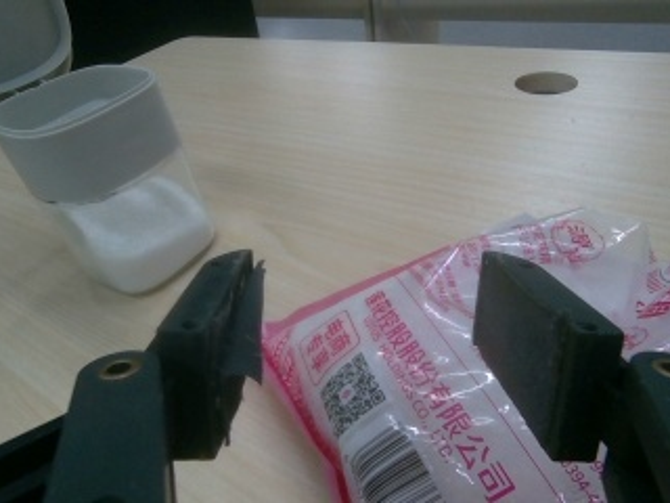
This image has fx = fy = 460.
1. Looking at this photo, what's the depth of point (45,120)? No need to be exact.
0.24 meters
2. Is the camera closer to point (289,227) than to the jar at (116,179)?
no
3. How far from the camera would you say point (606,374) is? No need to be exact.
0.07 meters
